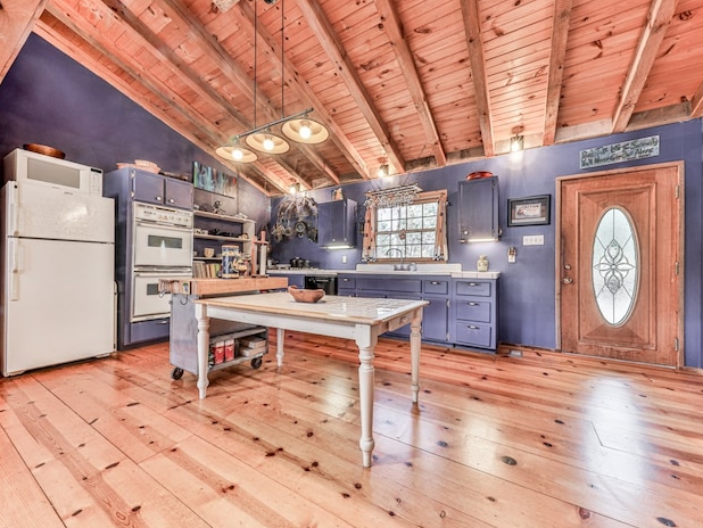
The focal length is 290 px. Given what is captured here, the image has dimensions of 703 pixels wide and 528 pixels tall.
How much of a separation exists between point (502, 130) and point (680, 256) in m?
2.34

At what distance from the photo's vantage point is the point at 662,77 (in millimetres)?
2787

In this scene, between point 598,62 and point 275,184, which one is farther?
point 275,184

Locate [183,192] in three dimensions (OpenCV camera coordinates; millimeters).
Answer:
(-2376, -1011, 4113)

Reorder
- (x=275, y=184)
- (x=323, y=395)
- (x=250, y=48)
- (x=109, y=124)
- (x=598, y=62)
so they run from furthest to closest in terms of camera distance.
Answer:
(x=275, y=184) → (x=109, y=124) → (x=250, y=48) → (x=598, y=62) → (x=323, y=395)

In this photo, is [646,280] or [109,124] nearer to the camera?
[646,280]

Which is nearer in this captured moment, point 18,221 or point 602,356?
point 18,221

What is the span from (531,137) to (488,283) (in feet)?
6.58

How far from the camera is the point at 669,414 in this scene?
80.1 inches

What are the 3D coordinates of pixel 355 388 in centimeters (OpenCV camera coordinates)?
(4, 107, 249)

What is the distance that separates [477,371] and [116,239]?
4.47m

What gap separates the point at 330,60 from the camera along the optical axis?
3205 mm

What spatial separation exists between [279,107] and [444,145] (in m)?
2.43

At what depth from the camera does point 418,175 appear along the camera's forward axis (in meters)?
4.51

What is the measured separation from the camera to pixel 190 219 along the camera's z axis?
4167 millimetres

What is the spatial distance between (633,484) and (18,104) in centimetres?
604

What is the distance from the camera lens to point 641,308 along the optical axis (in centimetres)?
317

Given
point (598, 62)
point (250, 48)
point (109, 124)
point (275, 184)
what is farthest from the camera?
point (275, 184)

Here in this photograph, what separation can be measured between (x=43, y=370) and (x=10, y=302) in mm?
740

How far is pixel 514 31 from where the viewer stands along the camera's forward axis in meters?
2.66

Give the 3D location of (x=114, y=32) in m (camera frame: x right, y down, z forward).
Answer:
(-2.72, -2.66, 3.32)

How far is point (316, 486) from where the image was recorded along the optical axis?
1.37 m

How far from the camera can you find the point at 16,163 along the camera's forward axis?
280 centimetres
